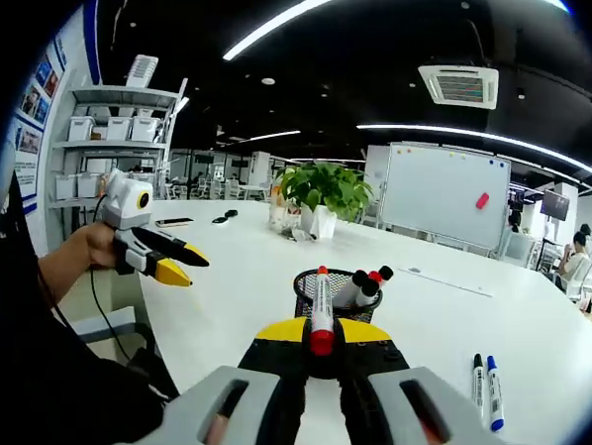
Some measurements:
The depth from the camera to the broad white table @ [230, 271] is forty-two centimetres.
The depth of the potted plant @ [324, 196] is seventy-one centimetres.
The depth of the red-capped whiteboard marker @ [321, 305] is fourteen centimetres.
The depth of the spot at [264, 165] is five hundred thirty-seven centimetres.
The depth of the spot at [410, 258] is sixty-five centimetres.
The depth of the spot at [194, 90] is three hundred twenty-two centimetres.
